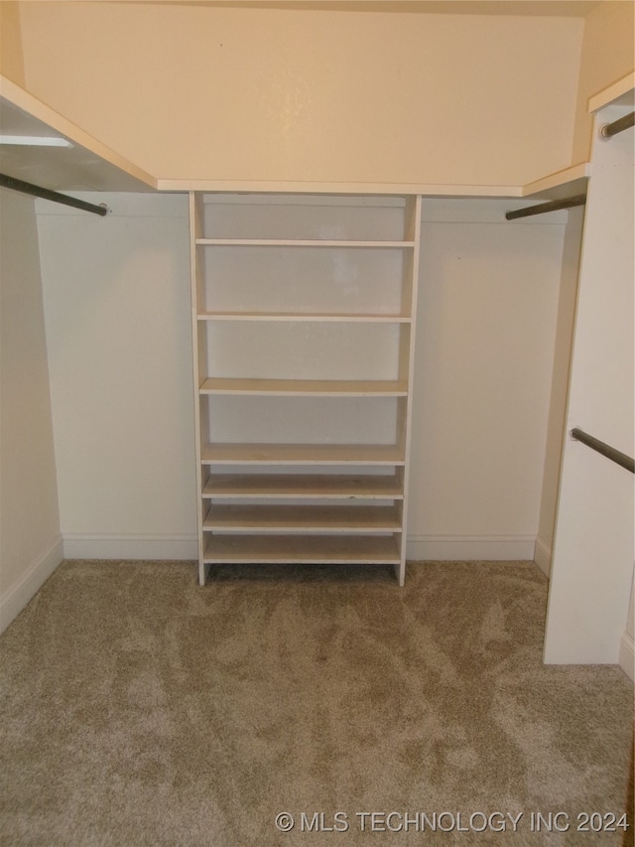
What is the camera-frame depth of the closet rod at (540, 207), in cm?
239.5
